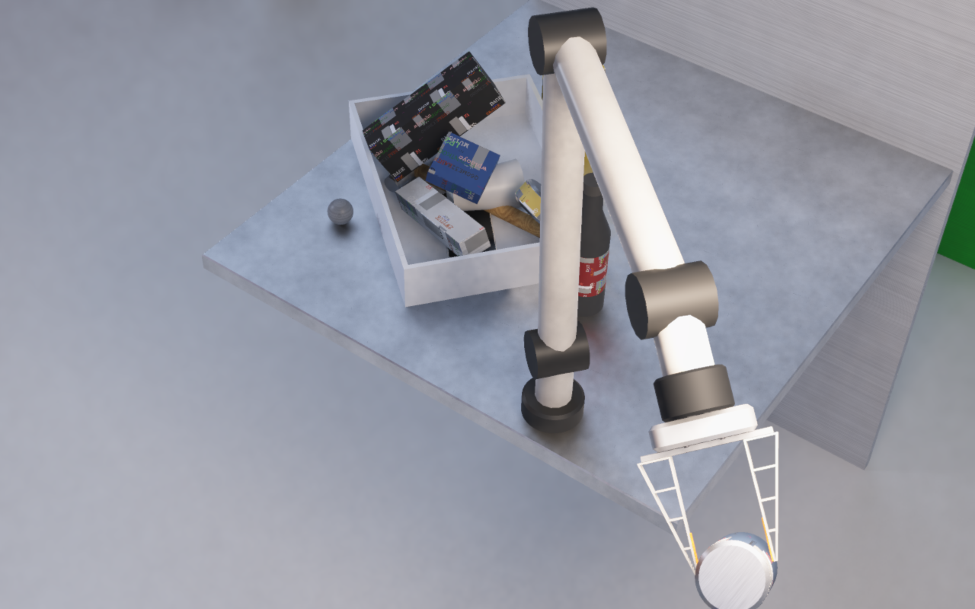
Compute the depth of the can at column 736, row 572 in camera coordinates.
1.27m.
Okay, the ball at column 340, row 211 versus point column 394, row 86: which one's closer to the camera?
The ball at column 340, row 211.
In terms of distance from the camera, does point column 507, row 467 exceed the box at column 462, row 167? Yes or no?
Yes.
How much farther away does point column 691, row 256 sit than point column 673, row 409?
0.84m.
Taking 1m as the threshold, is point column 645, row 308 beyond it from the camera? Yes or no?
Yes.
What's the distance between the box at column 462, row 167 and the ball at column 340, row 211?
0.20m.
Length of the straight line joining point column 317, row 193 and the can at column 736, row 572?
1.17m.
